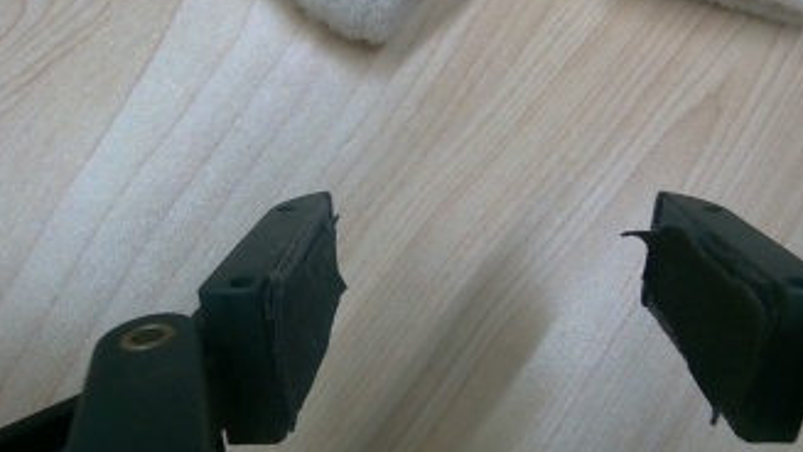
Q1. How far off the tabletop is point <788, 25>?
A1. 0.0 inches

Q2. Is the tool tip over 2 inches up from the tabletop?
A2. No

